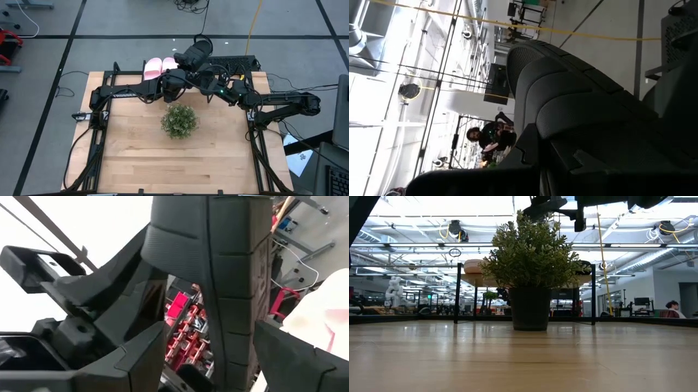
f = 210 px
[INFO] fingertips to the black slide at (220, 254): 0.00 m right / 0.04 m up / 0.01 m forward
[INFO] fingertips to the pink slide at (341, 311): 0.24 m
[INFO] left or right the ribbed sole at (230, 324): Right
